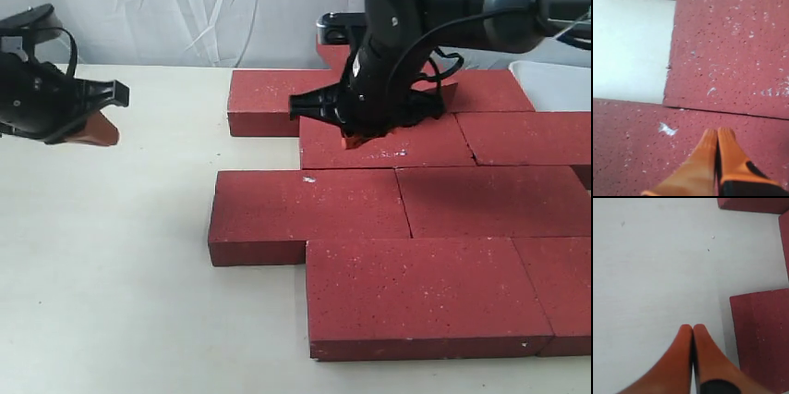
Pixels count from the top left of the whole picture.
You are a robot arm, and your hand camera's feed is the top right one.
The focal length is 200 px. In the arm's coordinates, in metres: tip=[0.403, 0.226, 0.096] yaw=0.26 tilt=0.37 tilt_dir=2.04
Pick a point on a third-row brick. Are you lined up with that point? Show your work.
Third-row brick: pixel (638, 155)
Where the gripper would land: (723, 124)
Offset right in the image ~ -0.076 m
Offset up in the image ~ -0.029 m
Image right, in the arm's axes = (cos(yaw), sin(yaw)) = (cos(0.26), sin(0.26)) = (0.966, 0.257)
Image up, in the arm's axes = (-sin(yaw), cos(yaw)) = (-0.257, 0.966)
Move = offset right * image right + offset up * image up = -0.076 * (0.966, 0.257) + (-0.029) * (-0.257, 0.966) = (-0.066, -0.048) m
New position = tip + move = (0.403, 0.226) + (-0.066, -0.048) = (0.337, 0.178) m
Distance to move = sqrt((-0.066)**2 + (-0.048)**2) = 0.082 m
Lined up (within 0.02 m)? 0.082 >= 0.02, so no
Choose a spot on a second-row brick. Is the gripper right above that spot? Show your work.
Second-row brick: pixel (752, 53)
Where the gripper would land: (723, 124)
Offset right in the image ~ 0.027 m
Offset up in the image ~ 0.066 m
Image right, in the arm's axes = (cos(yaw), sin(yaw)) = (cos(0.26), sin(0.26)) = (0.966, 0.257)
Image up, in the arm's axes = (-sin(yaw), cos(yaw)) = (-0.257, 0.966)
Move = offset right * image right + offset up * image up = 0.027 * (0.966, 0.257) + 0.066 * (-0.257, 0.966) = (0.009, 0.071) m
New position = tip + move = (0.403, 0.226) + (0.009, 0.071) = (0.412, 0.297) m
Distance to move = sqrt(0.009**2 + 0.071**2) = 0.072 m
Lined up (within 0.02 m)? 0.072 >= 0.02, so no
